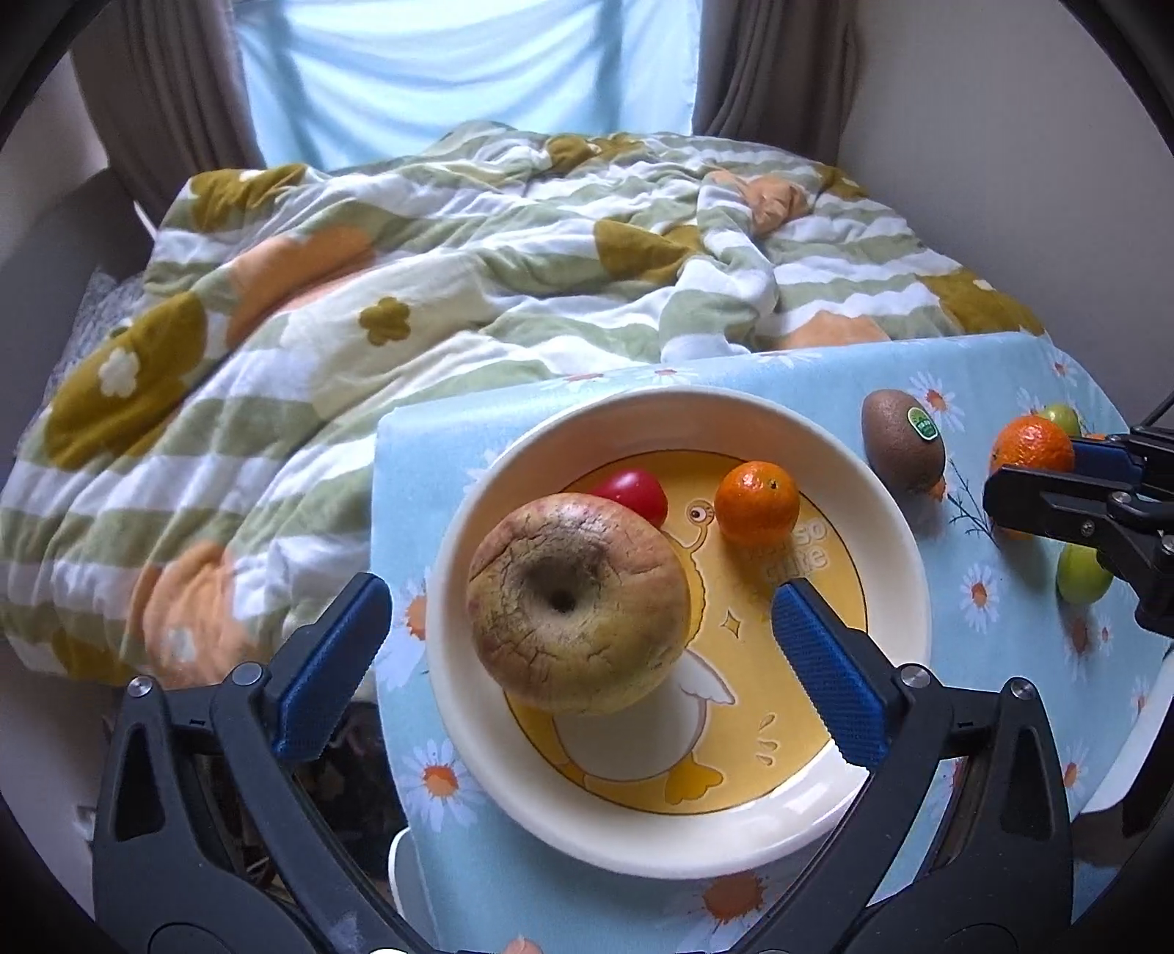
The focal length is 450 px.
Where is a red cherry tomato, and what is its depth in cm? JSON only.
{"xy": [633, 488], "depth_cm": 17.9}
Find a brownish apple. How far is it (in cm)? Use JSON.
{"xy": [577, 597], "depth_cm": 12.1}
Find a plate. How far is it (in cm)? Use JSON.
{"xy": [723, 773], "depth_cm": 13.5}
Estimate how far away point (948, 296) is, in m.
0.523
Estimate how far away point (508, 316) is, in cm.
54.7
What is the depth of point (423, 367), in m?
0.512
